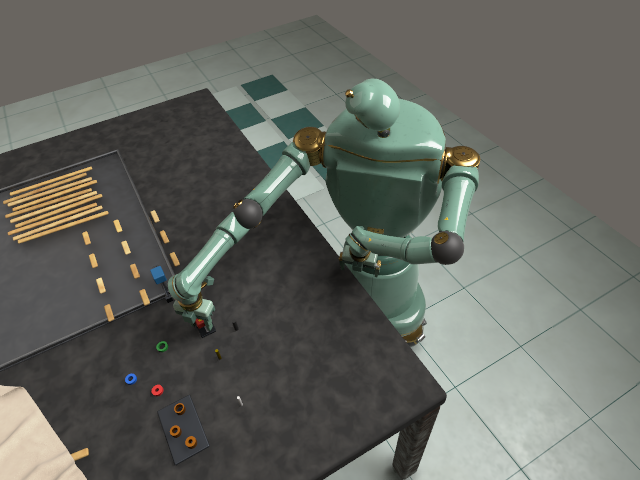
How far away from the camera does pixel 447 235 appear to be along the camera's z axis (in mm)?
1236

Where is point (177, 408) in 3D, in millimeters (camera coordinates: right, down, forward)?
(-409, 484, 1340)

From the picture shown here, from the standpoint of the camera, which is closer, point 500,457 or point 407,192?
point 407,192

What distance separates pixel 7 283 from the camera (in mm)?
1679

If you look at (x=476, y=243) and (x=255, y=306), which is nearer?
(x=255, y=306)

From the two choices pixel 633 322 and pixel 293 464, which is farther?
pixel 633 322

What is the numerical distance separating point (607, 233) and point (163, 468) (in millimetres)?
2590

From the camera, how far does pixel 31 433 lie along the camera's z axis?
132.3 centimetres

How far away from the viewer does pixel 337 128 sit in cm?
144.8

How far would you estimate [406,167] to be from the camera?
1.430 meters

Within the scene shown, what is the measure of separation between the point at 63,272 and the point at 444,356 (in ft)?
5.476

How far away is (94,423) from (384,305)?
1156 millimetres

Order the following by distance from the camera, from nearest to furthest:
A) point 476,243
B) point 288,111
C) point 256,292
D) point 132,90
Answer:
1. point 256,292
2. point 476,243
3. point 288,111
4. point 132,90

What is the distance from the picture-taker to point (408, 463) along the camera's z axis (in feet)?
5.573

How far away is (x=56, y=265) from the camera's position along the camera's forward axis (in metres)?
1.724

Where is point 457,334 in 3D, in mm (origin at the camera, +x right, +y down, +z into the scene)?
(675, 464, 2291)

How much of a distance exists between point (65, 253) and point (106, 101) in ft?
8.394

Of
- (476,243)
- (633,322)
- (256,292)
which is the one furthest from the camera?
(476,243)

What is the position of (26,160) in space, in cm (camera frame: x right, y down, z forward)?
(-136.4, -37.0, 216.9)

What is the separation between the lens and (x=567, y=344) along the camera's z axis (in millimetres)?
2228

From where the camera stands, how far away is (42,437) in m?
1.314

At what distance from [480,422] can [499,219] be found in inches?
49.33

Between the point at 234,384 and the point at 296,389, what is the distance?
18.7cm
